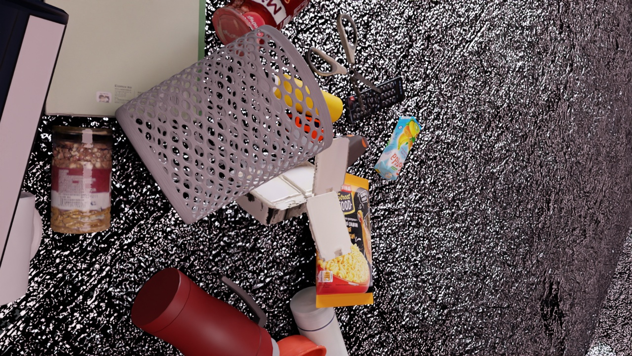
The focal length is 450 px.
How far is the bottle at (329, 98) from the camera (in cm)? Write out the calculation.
Opposite edges: (276, 83), (342, 113)
True size ≈ 10.7 cm
Apparent size = sqrt((342 - 276)^2 + (113 - 83)^2) = 72 px
Depth = focal length * true size / apparent size = 450 * 10.7 / 72 = 66.9 cm
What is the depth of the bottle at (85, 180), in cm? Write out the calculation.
Opposite edges: (82, 127), (80, 233)
True size ≈ 10.9 cm
Apparent size = sqrt((82 - 80)^2 + (233 - 127)^2) = 106 px
Depth = focal length * true size / apparent size = 450 * 10.9 / 106 = 46.3 cm
